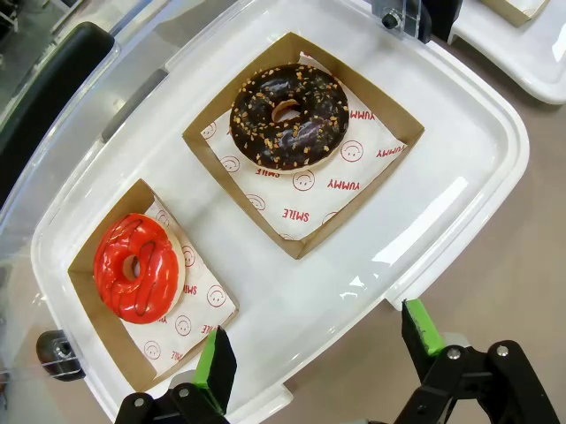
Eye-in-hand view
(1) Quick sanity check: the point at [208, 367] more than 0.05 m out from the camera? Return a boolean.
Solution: True
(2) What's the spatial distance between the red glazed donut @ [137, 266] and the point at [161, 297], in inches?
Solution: approx 1.6 in
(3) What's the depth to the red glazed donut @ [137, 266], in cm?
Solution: Approximately 25.9 cm.
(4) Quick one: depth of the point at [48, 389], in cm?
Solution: Roughly 30.0 cm from the viewpoint.
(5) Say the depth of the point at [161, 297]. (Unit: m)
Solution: 0.238 m or so.
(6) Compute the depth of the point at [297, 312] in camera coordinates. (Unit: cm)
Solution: Its depth is about 23.9 cm.
